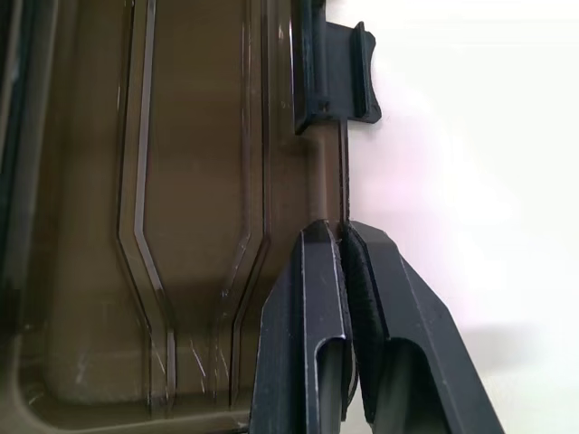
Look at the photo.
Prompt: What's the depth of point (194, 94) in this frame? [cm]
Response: roughly 10.4 cm

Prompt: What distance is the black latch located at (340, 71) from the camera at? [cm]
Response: roughly 11.0 cm

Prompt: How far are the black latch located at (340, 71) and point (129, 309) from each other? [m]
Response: roughly 0.091 m

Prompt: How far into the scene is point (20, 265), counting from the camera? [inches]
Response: roughly 3.3 in

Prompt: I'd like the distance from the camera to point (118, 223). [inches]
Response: roughly 3.6 in

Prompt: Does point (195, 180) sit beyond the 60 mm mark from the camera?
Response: yep

